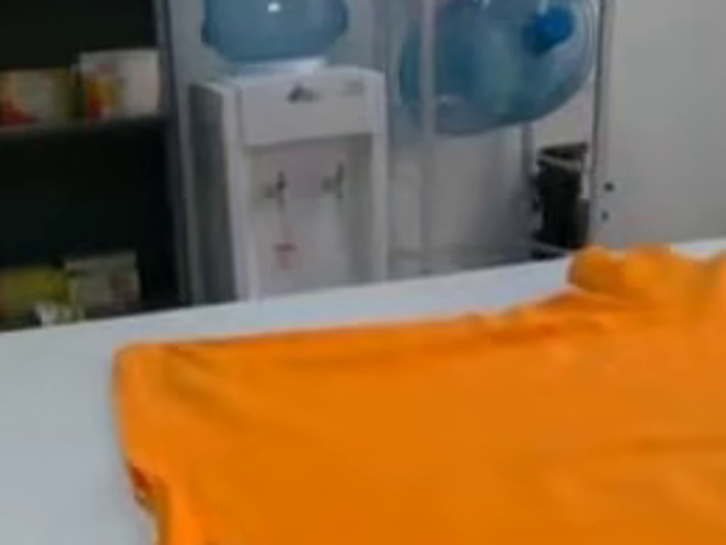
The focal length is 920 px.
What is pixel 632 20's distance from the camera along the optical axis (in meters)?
2.214

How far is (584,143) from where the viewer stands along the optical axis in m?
2.103

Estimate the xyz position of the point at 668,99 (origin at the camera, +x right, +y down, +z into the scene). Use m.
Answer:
(0.676, -0.385, 2.296)

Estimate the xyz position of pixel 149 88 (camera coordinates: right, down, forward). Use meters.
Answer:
(-0.382, -0.328, 1.631)

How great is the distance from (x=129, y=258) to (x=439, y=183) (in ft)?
2.414

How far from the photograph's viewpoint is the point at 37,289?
178.0 cm

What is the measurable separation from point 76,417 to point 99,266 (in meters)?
1.361

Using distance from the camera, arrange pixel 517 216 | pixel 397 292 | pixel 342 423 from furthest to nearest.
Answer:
pixel 517 216 → pixel 397 292 → pixel 342 423

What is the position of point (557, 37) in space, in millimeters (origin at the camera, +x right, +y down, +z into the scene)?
(305, -379, 1630)

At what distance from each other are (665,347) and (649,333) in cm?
2.8

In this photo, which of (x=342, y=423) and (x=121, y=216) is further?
(x=121, y=216)

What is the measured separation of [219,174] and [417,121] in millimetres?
439

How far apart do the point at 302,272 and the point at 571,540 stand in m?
1.359

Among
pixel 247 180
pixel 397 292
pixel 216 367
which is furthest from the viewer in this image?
pixel 247 180

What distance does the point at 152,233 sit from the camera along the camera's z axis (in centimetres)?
191.8

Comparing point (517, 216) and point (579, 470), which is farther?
point (517, 216)

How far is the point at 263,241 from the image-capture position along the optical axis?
166.5 centimetres

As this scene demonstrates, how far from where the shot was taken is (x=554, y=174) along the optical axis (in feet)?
6.858

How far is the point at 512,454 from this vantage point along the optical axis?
17.97 inches

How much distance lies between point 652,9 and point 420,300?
1740 millimetres

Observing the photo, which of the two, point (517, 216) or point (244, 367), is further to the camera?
point (517, 216)

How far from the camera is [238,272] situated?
165.4 cm

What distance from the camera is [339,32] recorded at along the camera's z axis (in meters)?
1.711
